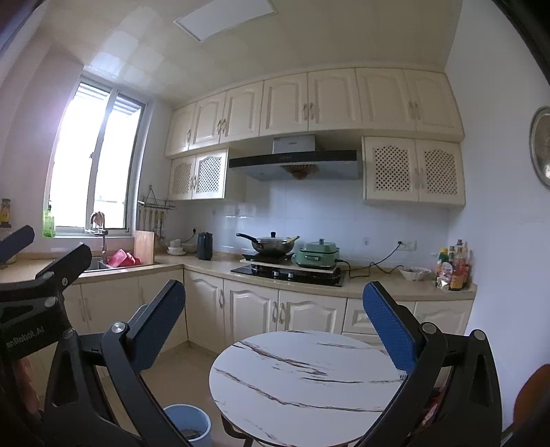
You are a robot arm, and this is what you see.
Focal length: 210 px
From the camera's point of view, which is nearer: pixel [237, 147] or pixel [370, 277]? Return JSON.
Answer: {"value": "pixel [370, 277]"}
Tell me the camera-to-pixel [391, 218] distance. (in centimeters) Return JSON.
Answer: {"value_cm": 147}
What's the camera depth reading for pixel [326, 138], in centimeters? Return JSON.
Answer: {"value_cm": 145}
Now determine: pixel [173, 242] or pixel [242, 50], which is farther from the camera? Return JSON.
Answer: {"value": "pixel [173, 242]"}
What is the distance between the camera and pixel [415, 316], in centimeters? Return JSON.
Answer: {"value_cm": 88}
